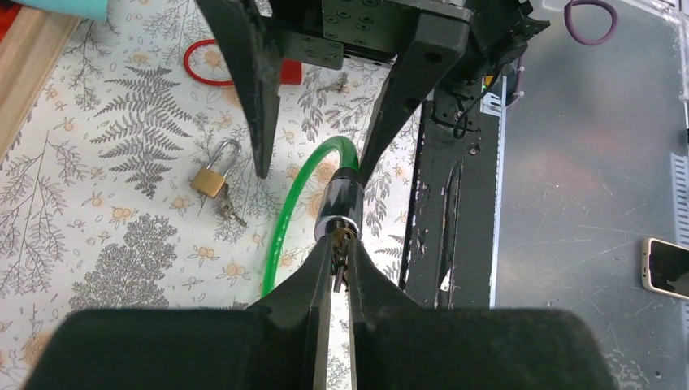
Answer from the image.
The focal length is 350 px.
What's the distance from my viewpoint to the spot at (48, 324)? Give it in mm. No need to be exact. Spell it out. Three hundred thirty-one millimetres
Compute the depth of the spot at (497, 149) in camera coordinates. Give it in mm. No need to be exact. Spell it out. Five hundred three millimetres
what depth is the spot at (273, 265) at
Give it in mm. No need to be exact. Spell it out. Three hundred eighty-six millimetres
The spot at (26, 301) vs the spot at (656, 279): is the first one farther from the camera? Write 1 for yes and 0 for no. 0
How much distance separates the camera from the spot at (418, 227)? Give it in mm. No need to be exact. Spell it out. Four hundred fifty-one millimetres
